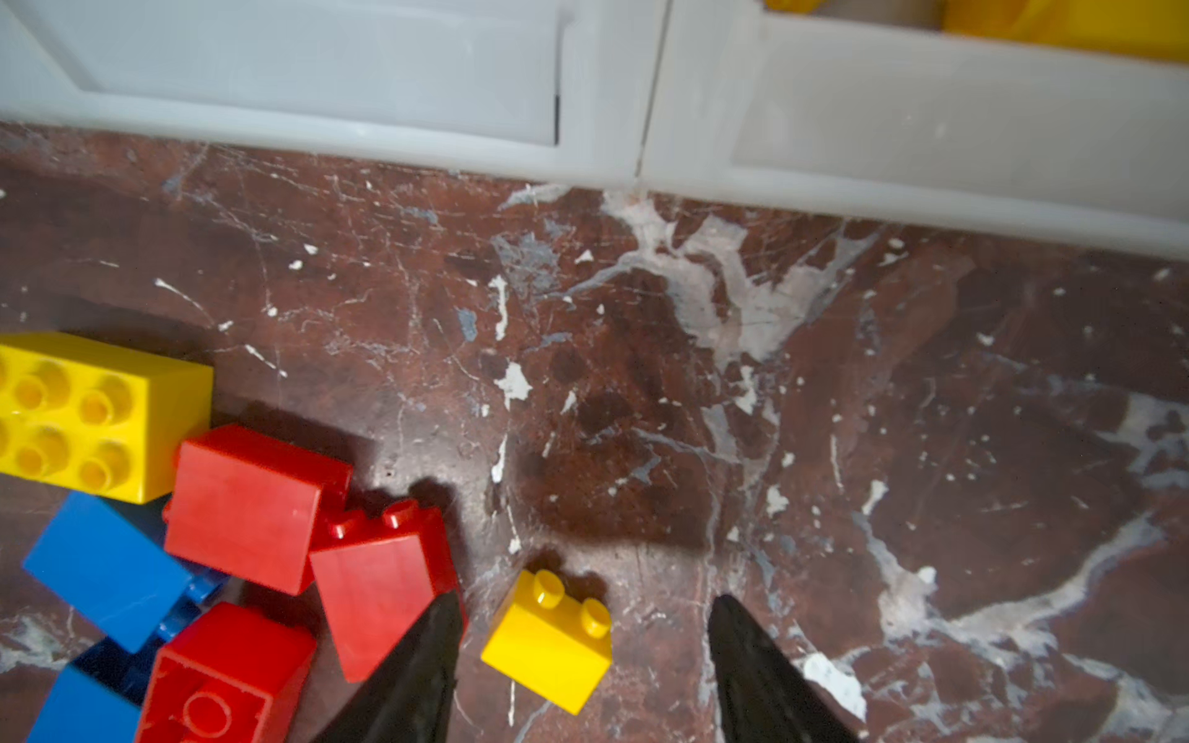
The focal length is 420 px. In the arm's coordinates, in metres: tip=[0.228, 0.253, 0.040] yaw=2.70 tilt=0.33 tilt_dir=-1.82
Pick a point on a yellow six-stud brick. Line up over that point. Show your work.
Yellow six-stud brick: pixel (84, 418)
Going straight down, the gripper lands at: (582, 536)
Offset right in the image ~ -0.119 m
Offset up in the image ~ 0.040 m
Image right, in the arm's axes = (cos(yaw), sin(yaw)) = (cos(2.70), sin(2.70)) = (-0.904, 0.427)
Image up, in the arm's axes = (-sin(yaw), cos(yaw)) = (-0.427, -0.904)
Move = offset right * image right + offset up * image up = -0.119 * (-0.904, 0.427) + 0.040 * (-0.427, -0.904) = (0.090, -0.087) m
Goal = tip + move = (0.228, 0.253) + (0.090, -0.087) = (0.318, 0.166) m
Length of the move = sqrt(0.090**2 + (-0.087)**2) = 0.125 m
Lined up before the move (within 0.02 m)? 0.125 >= 0.02, so no
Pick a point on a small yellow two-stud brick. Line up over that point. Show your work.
Small yellow two-stud brick: pixel (547, 643)
Going straight down, the gripper lands at: (582, 536)
Offset right in the image ~ -0.009 m
Offset up in the image ~ -0.021 m
Image right, in the arm's axes = (cos(yaw), sin(yaw)) = (cos(2.70), sin(2.70)) = (-0.904, 0.427)
Image up, in the arm's axes = (-sin(yaw), cos(yaw)) = (-0.427, -0.904)
Move = offset right * image right + offset up * image up = -0.009 * (-0.904, 0.427) + (-0.021) * (-0.427, -0.904) = (0.017, 0.015) m
Goal = tip + move = (0.228, 0.253) + (0.017, 0.015) = (0.245, 0.268) m
Length of the move = sqrt(0.017**2 + 0.015**2) = 0.023 m
Lined up before the move (within 0.02 m)? 0.023 >= 0.02, so no
